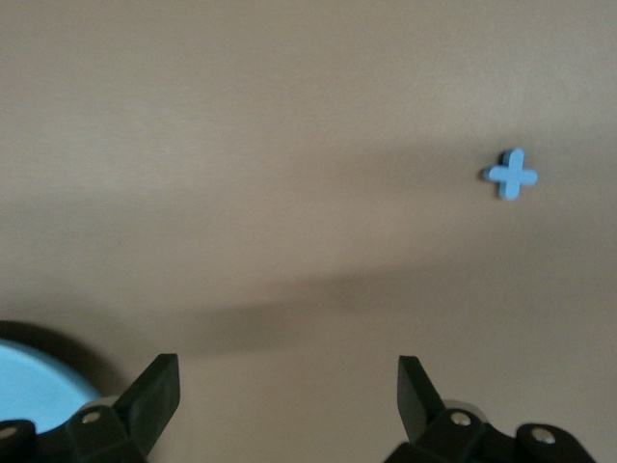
1. When laying out callouts, which side of the blue cross-shaped letter at (511, 176), left or right, is nearer the gripper?
left
2. If the camera pans left, does the blue cross-shaped letter at (511, 176) leave the frame earlier or later than whatever is at the centre right now?
earlier
